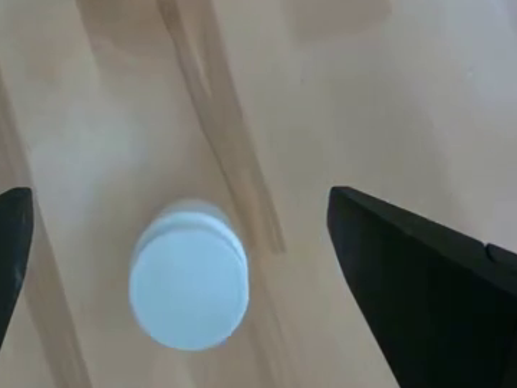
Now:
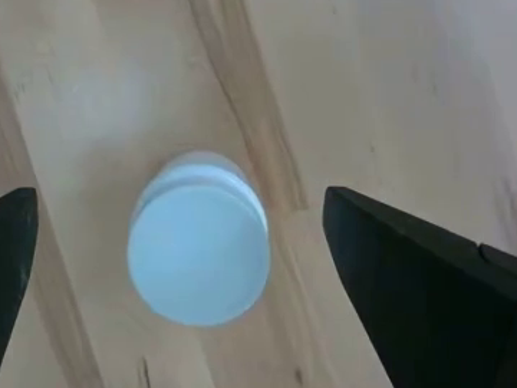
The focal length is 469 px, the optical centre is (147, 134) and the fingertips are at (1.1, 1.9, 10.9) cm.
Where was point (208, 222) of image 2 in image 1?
[198, 260]
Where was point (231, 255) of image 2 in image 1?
[217, 288]
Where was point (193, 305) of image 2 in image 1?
[184, 333]
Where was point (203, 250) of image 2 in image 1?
[193, 284]
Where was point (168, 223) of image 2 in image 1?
[164, 260]
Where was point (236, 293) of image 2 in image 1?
[220, 322]
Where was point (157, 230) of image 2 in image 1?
[155, 266]
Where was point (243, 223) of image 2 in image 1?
[228, 262]
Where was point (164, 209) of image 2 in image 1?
[160, 248]
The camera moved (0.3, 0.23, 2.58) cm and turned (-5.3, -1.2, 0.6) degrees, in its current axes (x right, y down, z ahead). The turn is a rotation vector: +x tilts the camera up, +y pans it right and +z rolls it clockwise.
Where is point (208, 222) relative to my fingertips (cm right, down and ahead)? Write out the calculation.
Match in image 1: (198, 260)
Lens distortion: small
Without the rotation = (198, 260) rotated by (5.3, 1.2, -0.6) degrees = (208, 214)
Disparity in y = 214 - 222 = -8 px, too small to triangulate
Depth: about 11.4 cm
Right of the camera = (x - centre x) * depth / focal length = (208 - 147) * 11.4 / 469 = 1.5 cm
Down from the camera = (y - centre y) * depth / focal length = (222 - 134) * 11.4 / 469 = 2.1 cm
From the fingertips = (right, down, depth) - fingertips = (1.5, 2.1, 11.4) - (1.1, 1.9, 10.9) = (0.4, 0.2, 0.5) cm
Would closing now pinch that exact spot? yes
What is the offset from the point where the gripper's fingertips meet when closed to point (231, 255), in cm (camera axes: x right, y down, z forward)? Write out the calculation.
Match in image 1: (217, 288)
Lens distortion: small
Without the rotation = (217, 288) rotated by (5.3, 1.2, -0.6) degrees = (227, 241)
Disparity in y = 241 - 255 = -14 px
Pixels from centre = 241 - 134 = 107 px
Depth = (focal length * move down - pixels from centre * move ahead) / disparity = (469 * 0.23 - 107 * 2.58) / (-14) = (107.87 - 276.06) / (-14) = -168.19 / (-14) = 12.0 cm
Right of the camera = (x - centre x) * depth / focal length = (231 - 147) * 12.0 / 469 = 2.1 cm
Down from the camera = (y - centre y) * depth / focal length = (255 - 134) * 12.0 / 469 = 3.1 cm
From the fingertips = (right, down, depth) - fingertips = (2.1, 3.1, 12.0) - (1.1, 1.9, 10.9) = (1.0, 1.2, 1.1) cm
Would closing now pinch that exact spot? maybe
